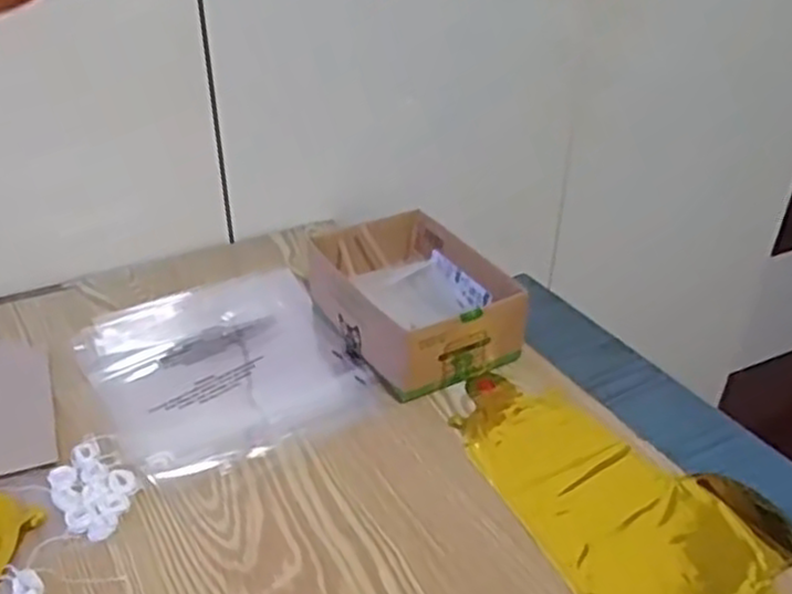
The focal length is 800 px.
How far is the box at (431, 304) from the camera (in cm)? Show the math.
Edges: (311, 296), (528, 296)
Actual size ≈ 19.4 cm
Size in pixels = 528 - 311 = 217 px
Depth = focal length · actual size / size in pixels = 800 · 19.4 / 217 = 71.5 cm
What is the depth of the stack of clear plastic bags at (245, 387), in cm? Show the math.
Edges: (101, 412), (331, 334)
Actual size ≈ 21.1 cm
Size in pixels = √((331 - 101)² + (412 - 334)²) = 243 px
Depth = focal length · actual size / size in pixels = 800 · 21.1 / 243 = 69.5 cm
